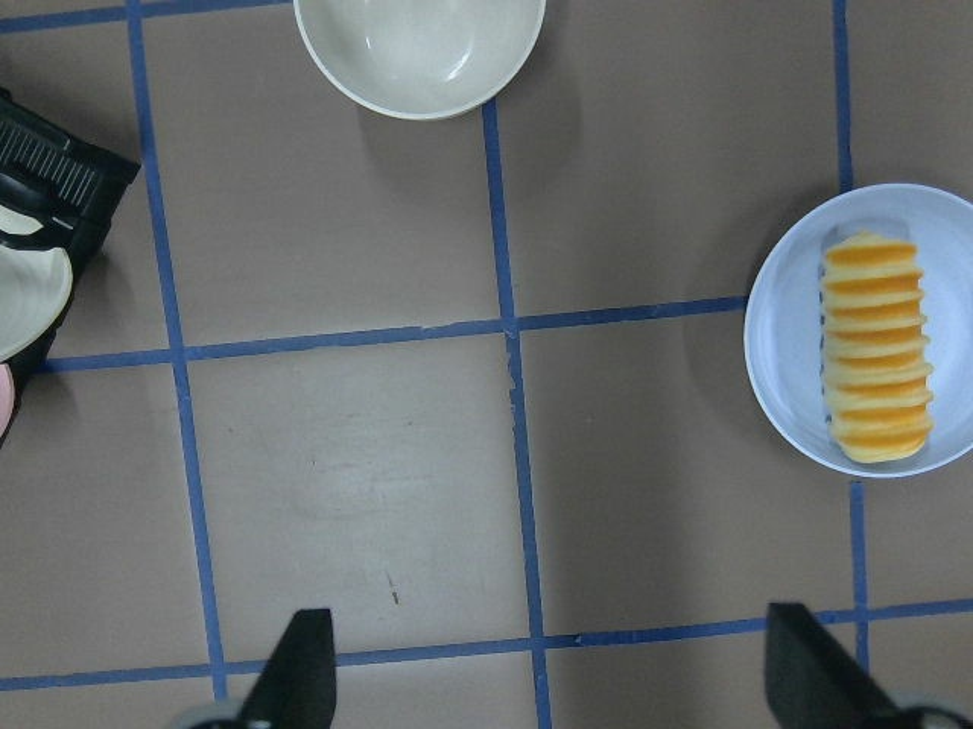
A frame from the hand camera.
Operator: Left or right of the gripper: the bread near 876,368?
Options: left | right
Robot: right
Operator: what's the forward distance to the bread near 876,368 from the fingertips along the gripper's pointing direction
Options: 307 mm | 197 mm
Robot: 307 mm
